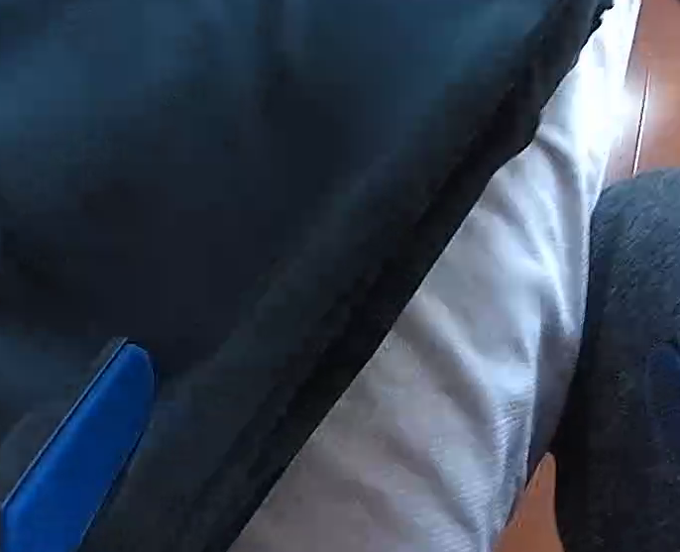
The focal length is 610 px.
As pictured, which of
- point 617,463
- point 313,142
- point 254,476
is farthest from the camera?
point 617,463

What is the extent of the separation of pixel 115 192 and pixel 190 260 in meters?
0.03

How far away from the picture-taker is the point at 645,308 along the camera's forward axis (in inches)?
8.00

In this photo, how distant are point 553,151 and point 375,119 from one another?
0.10 metres

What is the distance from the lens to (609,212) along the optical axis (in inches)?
9.26

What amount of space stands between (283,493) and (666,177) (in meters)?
0.21

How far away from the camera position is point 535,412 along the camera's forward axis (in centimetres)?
20.2

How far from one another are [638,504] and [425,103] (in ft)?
0.49

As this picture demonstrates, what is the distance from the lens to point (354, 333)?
0.16m

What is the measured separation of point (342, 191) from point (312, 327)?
3.6 cm

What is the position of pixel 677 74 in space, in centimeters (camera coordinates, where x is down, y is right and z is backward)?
(-38.9, 68.0, -104.5)

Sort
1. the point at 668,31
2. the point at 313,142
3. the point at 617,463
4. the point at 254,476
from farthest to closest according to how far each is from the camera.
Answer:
the point at 668,31 → the point at 617,463 → the point at 313,142 → the point at 254,476

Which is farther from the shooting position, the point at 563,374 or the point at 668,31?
the point at 668,31

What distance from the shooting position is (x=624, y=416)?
0.629ft

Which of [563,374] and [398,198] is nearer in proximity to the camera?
[398,198]

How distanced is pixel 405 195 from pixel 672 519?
0.14 meters

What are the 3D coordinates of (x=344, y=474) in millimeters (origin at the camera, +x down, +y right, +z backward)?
(53, 0, -155)

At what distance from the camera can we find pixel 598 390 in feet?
0.67

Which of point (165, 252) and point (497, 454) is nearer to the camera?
point (165, 252)

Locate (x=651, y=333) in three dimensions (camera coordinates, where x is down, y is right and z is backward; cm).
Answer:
(2.4, 11.0, -19.7)

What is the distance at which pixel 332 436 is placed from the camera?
0.16 meters

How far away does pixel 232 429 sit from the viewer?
132 millimetres

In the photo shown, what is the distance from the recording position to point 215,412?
0.13 m
